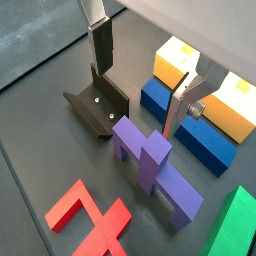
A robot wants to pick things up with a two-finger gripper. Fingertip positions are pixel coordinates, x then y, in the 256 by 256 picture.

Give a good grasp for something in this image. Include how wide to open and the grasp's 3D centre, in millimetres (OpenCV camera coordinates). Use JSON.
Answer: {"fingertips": [[153, 198], [155, 128]], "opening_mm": 87, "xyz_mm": [44, 36, 235]}

